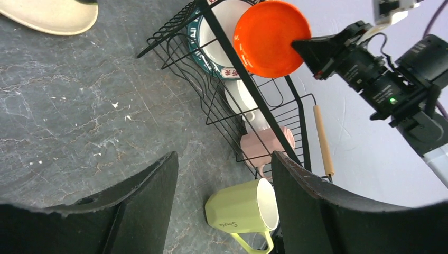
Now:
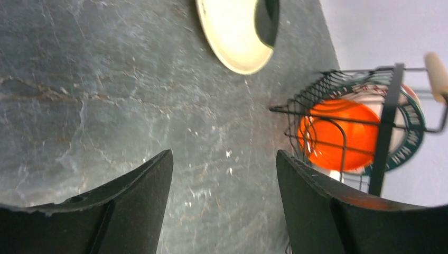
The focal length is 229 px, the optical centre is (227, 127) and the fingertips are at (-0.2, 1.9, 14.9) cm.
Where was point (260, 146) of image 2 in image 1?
[150, 90]
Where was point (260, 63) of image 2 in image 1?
[92, 20]
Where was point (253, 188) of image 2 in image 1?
[167, 124]
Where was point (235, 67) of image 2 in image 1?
[64, 31]
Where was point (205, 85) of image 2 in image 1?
[44, 57]
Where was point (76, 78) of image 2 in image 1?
out of view
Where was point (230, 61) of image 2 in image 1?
[53, 28]
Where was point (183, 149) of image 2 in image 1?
[57, 114]
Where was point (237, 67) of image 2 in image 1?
[66, 31]
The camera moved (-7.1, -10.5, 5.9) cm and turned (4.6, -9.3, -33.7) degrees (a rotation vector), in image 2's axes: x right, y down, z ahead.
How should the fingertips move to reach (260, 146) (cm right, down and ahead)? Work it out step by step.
Match in image 1: (150, 90)
Lens distortion: small
With the camera's turn undone = (150, 90) rotated by (-4.6, 9.3, 33.7) degrees = (215, 84)
Shift in y = 84 - 146 = -62 px
Pixels from centre = 84 - 127 = -43 px
Depth = (focal length * move down - pixels from centre * move ahead) / shift = (229 * (-10.5) - (-43) * 5.9) / (-62) = (-2404.5 - (-253.7)) / (-62) = -2150.8 / (-62) = 34.7 cm
Right of the camera = (x - centre x) * depth / focal length = (260 - 227) * 34.7 / 229 = 5.0 cm
Down from the camera = (y - centre y) * depth / focal length = (146 - 127) * 34.7 / 229 = 2.9 cm
From the fingertips = (right, down, depth) - fingertips = (5.0, 2.9, 34.7) - (-0.2, 1.9, 14.9) = (5.2, 1.0, 19.8) cm
Would the fingertips close on that exact spot? no
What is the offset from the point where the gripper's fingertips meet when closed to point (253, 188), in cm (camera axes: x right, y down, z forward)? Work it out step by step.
Match in image 1: (167, 124)
Lens distortion: small
With the camera's turn undone = (167, 124) rotated by (-4.6, 9.3, 33.7) degrees = (210, 120)
Shift in y = 120 - 188 = -68 px
Pixels from centre = 120 - 127 = -7 px
Depth = (focal length * move down - pixels from centre * move ahead) / shift = (229 * (-10.5) - (-7) * 5.9) / (-68) = (-2404.5 - (-41.3)) / (-68) = -2363.2 / (-68) = 34.8 cm
Right of the camera = (x - centre x) * depth / focal length = (253 - 227) * 34.8 / 229 = 4.0 cm
Down from the camera = (y - centre y) * depth / focal length = (188 - 127) * 34.8 / 229 = 9.3 cm
From the fingertips = (right, down, depth) - fingertips = (4.0, 9.3, 34.8) - (-0.2, 1.9, 14.9) = (4.2, 7.4, 19.9) cm
Would the fingertips close on that exact spot? no
